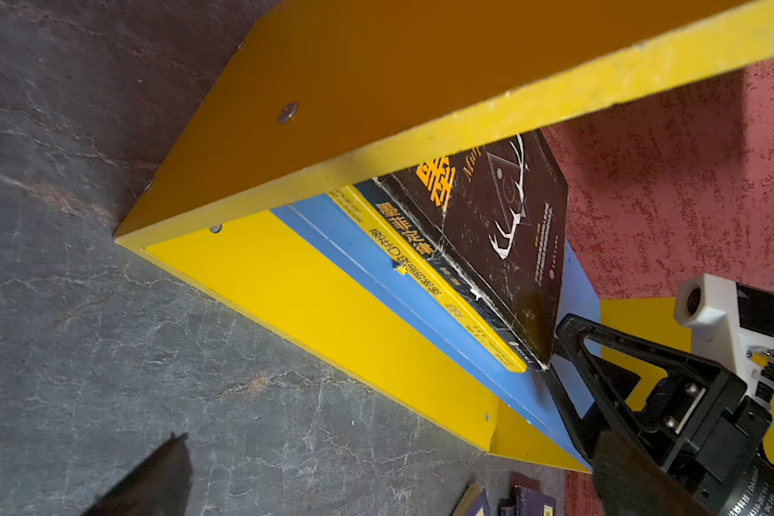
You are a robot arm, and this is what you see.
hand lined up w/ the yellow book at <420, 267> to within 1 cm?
no
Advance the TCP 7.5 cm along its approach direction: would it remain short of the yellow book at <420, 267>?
yes
